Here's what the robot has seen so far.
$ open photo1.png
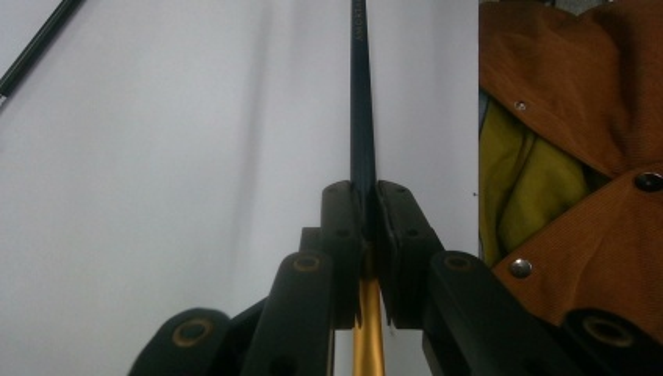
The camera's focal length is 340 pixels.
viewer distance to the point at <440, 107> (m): 0.200
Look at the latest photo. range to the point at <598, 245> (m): 0.229
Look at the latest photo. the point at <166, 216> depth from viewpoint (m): 0.171
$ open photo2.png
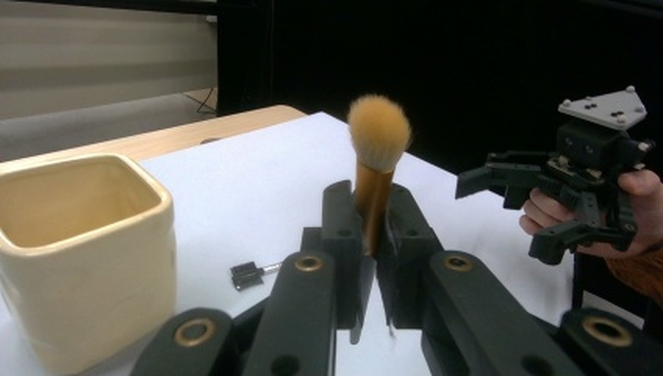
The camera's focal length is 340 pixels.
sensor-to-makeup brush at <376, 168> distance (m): 0.079
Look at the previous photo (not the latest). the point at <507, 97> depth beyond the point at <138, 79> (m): 0.087
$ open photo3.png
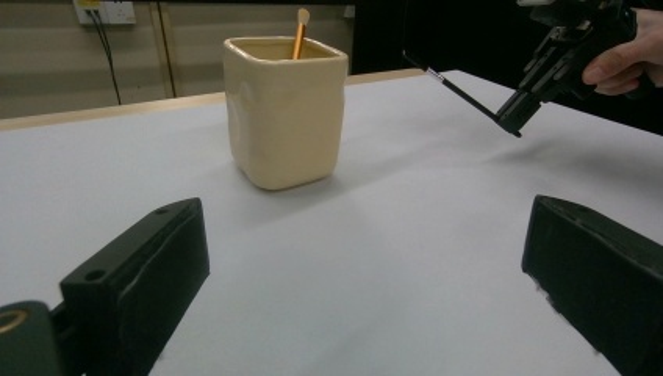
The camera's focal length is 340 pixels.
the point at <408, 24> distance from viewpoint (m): 1.447
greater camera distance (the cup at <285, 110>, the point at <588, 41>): point at <588, 41>
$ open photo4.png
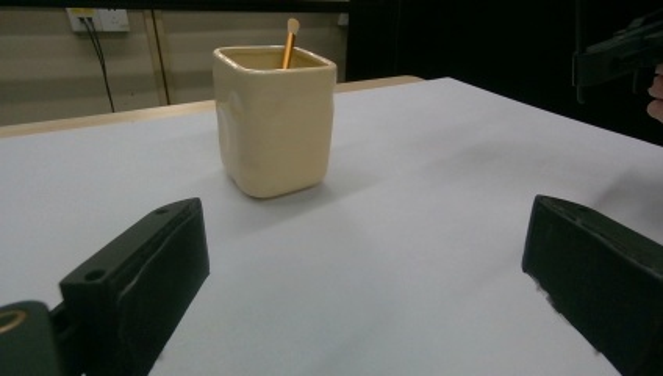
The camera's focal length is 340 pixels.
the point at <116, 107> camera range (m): 1.303
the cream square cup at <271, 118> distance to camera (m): 0.248
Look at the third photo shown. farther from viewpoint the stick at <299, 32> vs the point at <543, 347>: stick at <299, 32>
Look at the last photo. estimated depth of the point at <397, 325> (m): 0.200
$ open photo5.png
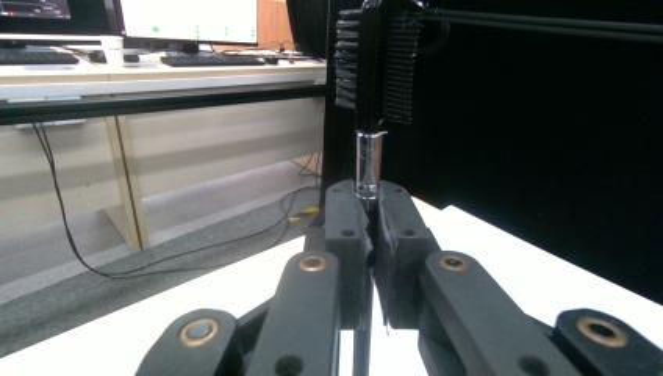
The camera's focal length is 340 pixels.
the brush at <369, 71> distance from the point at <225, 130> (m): 1.495
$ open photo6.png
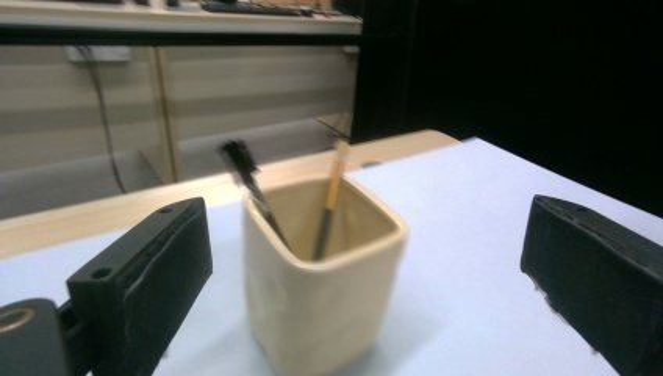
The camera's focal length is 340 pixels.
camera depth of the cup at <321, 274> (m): 0.167
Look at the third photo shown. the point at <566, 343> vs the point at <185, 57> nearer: point at <566, 343>
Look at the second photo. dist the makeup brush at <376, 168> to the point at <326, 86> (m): 1.354
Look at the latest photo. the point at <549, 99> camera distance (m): 1.038
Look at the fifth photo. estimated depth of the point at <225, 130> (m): 1.485
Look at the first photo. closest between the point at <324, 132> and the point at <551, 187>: point at <324, 132>
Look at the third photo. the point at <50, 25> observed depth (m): 1.071
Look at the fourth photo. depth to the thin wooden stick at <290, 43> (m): 0.302
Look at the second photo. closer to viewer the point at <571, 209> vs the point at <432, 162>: point at <571, 209>
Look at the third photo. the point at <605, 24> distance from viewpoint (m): 0.292
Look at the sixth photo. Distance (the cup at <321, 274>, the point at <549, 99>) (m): 1.147
